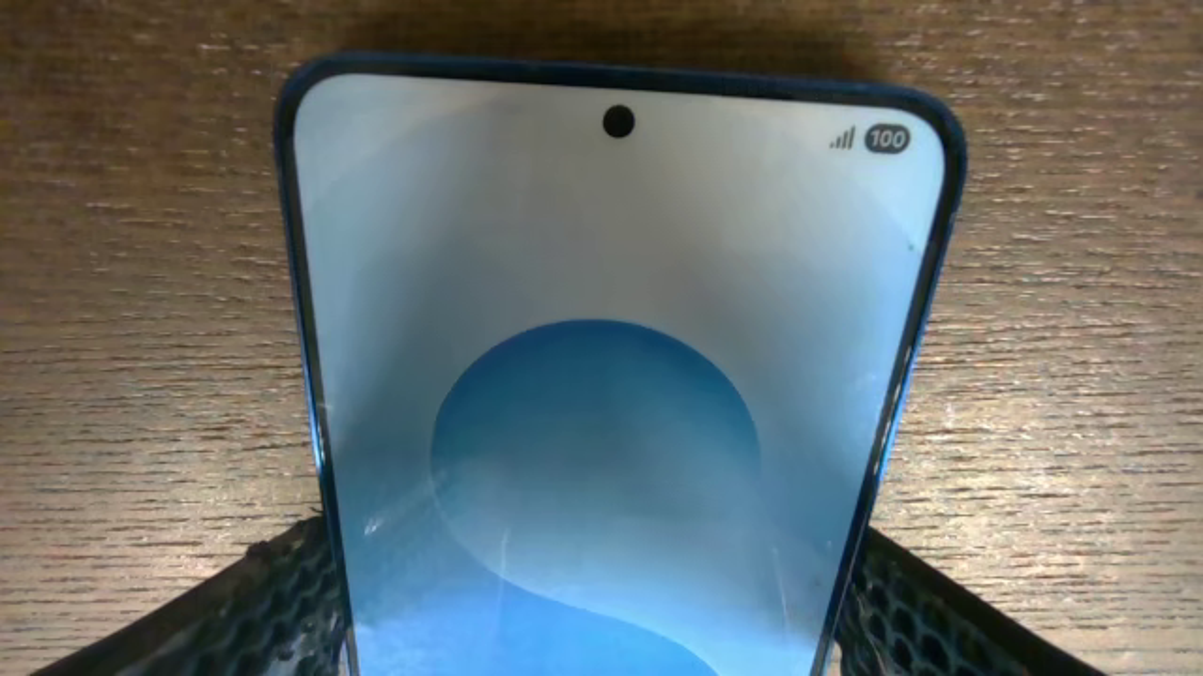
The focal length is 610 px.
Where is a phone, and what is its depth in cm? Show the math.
Location: (615, 252)
Edge pixels: (305, 365), (910, 365)
Span in the image = 910 - 305 = 605 px
Physical span: about 7.3 cm
Depth = focal length * physical span / span in the image = 610 * 7.3 / 605 = 7.4 cm
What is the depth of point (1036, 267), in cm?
8.1
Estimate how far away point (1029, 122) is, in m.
0.074
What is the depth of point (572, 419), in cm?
7.6
